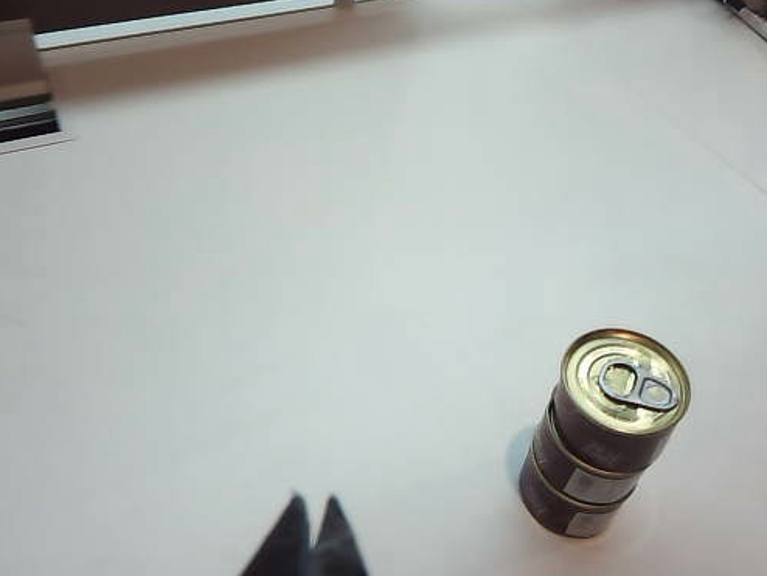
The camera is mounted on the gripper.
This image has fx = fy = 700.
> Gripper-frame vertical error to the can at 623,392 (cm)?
down by 12.6 centimetres
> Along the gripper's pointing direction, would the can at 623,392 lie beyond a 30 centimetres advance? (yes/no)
no
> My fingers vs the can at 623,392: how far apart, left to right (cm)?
right by 11.2 centimetres
